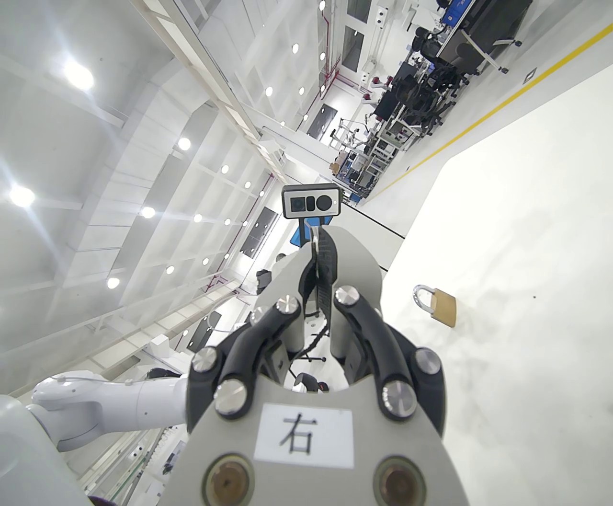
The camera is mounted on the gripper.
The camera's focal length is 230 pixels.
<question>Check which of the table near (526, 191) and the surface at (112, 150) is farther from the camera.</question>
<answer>the surface at (112, 150)</answer>
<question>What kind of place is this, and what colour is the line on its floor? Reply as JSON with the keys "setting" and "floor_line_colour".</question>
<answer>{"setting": "large indoor workspace", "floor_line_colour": "yellow"}</answer>
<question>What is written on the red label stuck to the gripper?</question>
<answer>The label on the gripper is white, not red, and it has the character 右 on it.</answer>
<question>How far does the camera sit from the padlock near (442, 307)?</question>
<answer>0.30 metres</answer>
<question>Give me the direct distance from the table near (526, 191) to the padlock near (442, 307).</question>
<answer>0.18 metres</answer>
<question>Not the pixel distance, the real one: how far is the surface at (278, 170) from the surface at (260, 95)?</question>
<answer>1.73 metres</answer>
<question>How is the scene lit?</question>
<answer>It is brightly lit by many ceiling lights, some of which show as glaring white spots.</answer>
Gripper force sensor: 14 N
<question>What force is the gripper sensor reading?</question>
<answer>14 N</answer>
